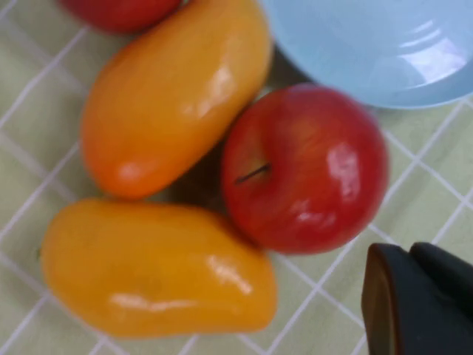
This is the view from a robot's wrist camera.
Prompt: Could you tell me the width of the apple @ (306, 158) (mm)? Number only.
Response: 80

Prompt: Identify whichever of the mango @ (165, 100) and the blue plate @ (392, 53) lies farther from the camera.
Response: blue plate

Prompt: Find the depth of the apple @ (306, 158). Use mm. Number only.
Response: 195

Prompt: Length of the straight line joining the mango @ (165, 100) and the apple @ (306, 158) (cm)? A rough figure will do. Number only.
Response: 7

